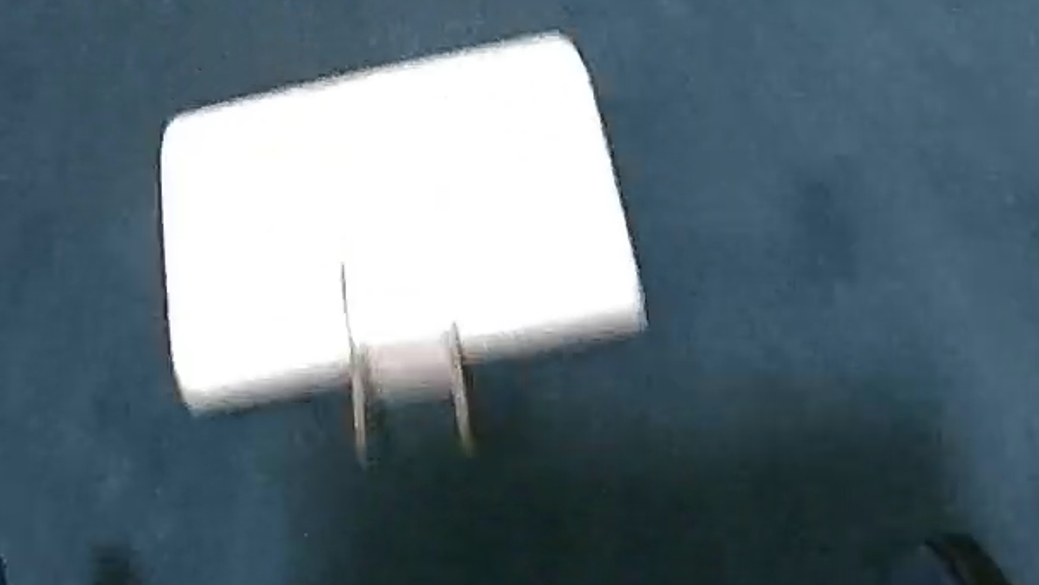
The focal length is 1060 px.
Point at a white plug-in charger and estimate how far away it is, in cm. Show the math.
Pixel: (396, 214)
Endpoints: (166, 306), (625, 214)
Apparent size = sqrt((625 - 166)^2 + (306 - 214)^2) = 468 px
Physical size ≈ 6.7 cm
Distance from the camera = focal length * physical size / apparent size = 1060 * 6.7 / 468 = 15.2 cm
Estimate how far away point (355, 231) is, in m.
0.149
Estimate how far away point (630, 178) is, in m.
0.154
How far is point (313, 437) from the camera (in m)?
0.147
